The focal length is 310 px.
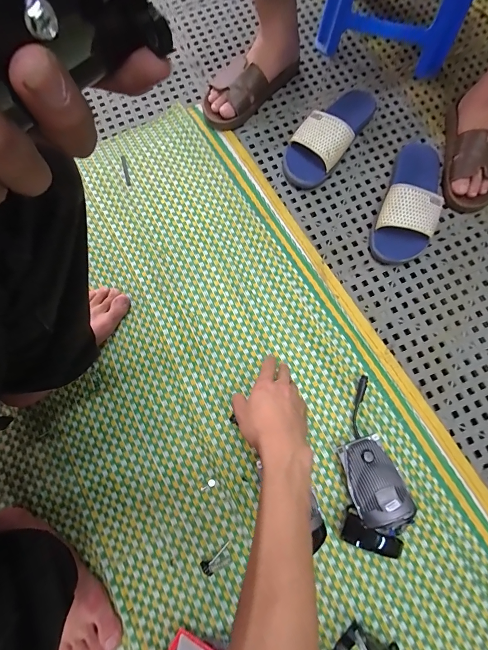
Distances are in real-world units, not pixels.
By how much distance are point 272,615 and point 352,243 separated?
0.557m

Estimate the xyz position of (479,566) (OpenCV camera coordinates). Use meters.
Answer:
(0.349, 0.359, 0.455)

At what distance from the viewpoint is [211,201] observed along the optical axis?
61.2 cm

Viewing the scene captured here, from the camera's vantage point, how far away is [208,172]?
24.52 inches

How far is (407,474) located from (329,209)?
489mm

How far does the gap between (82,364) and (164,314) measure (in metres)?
0.159

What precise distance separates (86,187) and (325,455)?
2.247 ft

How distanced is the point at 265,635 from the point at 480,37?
115.7cm

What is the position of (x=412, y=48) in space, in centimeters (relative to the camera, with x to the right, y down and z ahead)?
(38.6, -63.4, 70.1)

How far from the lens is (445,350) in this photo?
0.538 m

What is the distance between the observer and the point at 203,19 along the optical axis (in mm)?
752

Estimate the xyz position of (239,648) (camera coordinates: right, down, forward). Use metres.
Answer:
(-0.003, 0.233, 0.220)

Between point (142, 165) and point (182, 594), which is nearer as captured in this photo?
point (182, 594)

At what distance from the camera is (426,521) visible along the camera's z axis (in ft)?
1.494

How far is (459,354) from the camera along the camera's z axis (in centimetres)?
53.6

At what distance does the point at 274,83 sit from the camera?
65.7 cm

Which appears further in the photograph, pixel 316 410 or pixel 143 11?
pixel 316 410

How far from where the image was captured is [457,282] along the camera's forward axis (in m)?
0.565

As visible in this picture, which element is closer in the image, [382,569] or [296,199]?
[382,569]

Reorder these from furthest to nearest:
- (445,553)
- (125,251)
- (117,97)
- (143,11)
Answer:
(117,97) → (125,251) → (445,553) → (143,11)

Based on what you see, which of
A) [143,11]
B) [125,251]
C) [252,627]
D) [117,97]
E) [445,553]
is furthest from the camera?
[117,97]

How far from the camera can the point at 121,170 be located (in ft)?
2.085

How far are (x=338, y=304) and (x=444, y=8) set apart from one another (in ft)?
2.035
